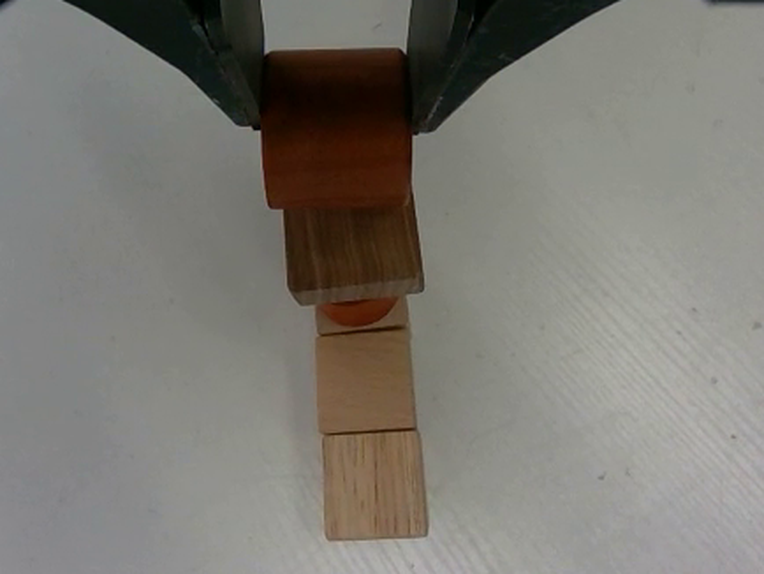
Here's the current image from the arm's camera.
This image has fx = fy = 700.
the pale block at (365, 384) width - 29 millimeters
